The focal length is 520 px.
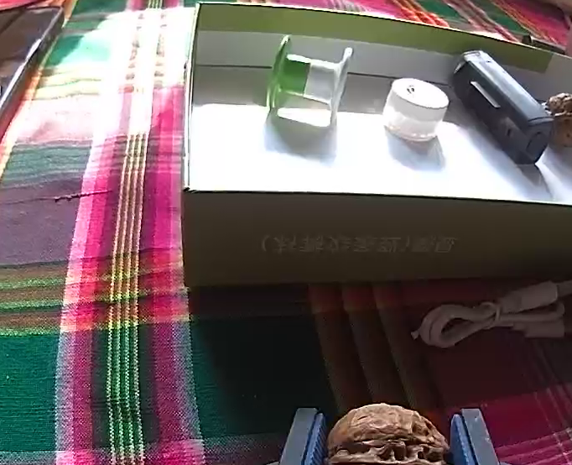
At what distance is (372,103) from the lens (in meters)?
0.241

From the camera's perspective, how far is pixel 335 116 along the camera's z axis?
0.220 metres

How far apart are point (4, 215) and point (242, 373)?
0.344 feet

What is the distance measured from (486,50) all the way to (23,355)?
260 millimetres

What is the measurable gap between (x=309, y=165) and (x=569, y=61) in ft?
0.616

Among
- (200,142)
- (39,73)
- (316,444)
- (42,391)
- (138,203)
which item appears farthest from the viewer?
(39,73)

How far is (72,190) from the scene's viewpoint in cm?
17.6

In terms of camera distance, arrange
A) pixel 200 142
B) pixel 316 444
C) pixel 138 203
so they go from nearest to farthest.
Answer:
pixel 316 444
pixel 138 203
pixel 200 142

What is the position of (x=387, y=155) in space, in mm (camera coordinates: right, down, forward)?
(41, -32, 212)

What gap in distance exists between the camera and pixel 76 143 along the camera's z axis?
19.8 cm

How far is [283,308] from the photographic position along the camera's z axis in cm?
15.1

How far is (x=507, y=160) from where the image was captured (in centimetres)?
22.7

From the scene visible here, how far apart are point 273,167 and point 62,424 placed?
0.118 metres

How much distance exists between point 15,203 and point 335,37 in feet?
0.545

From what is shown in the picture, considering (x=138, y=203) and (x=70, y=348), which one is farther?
(x=138, y=203)

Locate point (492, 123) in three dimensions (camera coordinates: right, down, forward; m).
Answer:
(0.097, -0.054, 0.230)

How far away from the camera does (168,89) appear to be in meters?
0.231

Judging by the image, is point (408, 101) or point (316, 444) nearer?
point (316, 444)

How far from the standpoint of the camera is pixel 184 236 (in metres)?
0.134

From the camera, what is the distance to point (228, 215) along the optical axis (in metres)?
0.131

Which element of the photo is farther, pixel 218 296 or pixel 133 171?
pixel 133 171

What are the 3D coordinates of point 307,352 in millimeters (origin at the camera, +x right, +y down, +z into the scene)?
(6, 33, 141)

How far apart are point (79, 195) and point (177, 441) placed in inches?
3.87
